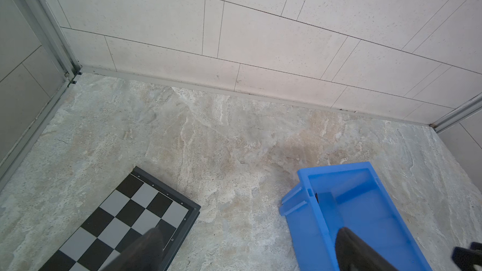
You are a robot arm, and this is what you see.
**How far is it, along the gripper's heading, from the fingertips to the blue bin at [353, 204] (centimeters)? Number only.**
18.9

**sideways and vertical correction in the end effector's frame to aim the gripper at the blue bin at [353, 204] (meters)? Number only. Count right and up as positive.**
(0.197, -0.196)

